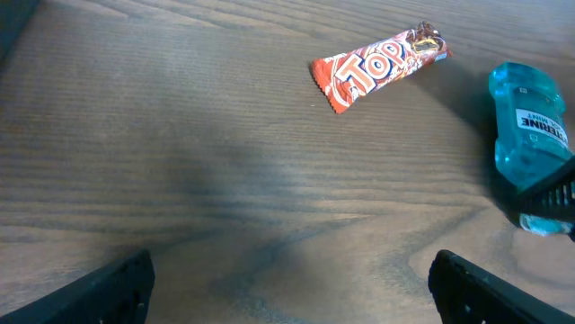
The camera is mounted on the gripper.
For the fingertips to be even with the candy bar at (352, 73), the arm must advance 0.188 m.
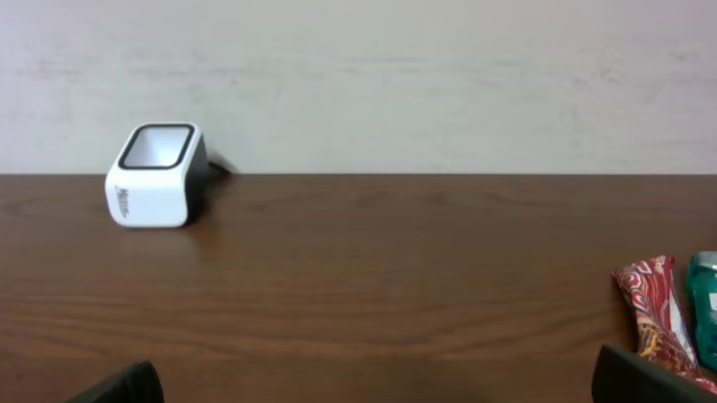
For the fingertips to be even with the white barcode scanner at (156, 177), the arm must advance 0.368 m.
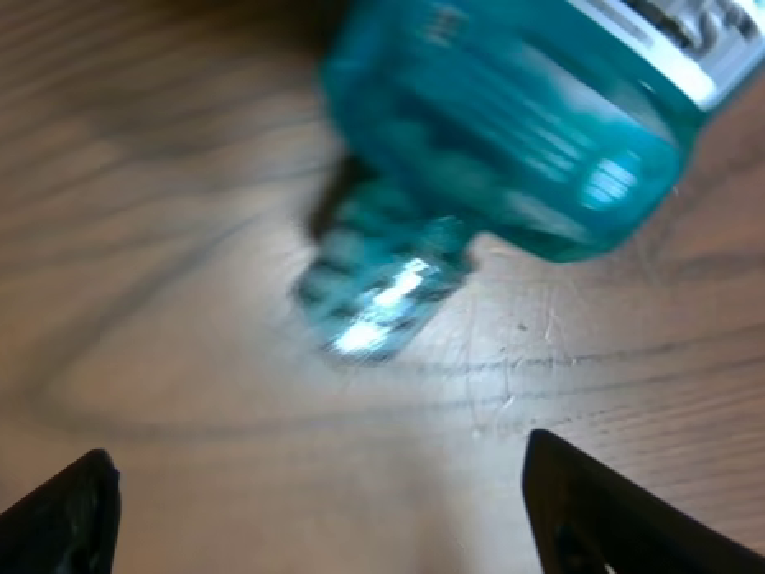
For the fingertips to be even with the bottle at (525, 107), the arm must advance 0.021 m.
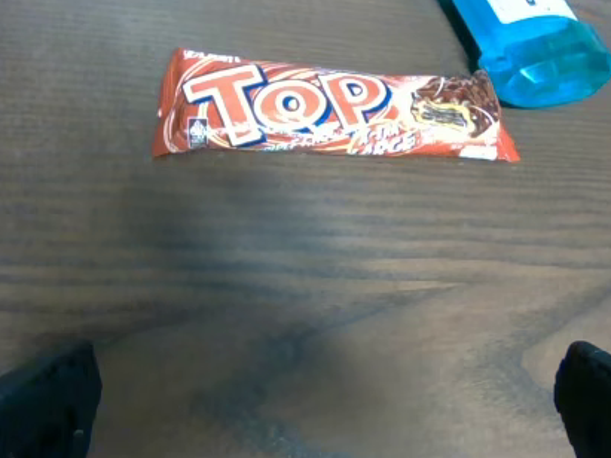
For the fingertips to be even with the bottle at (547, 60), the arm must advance 0.182 m.
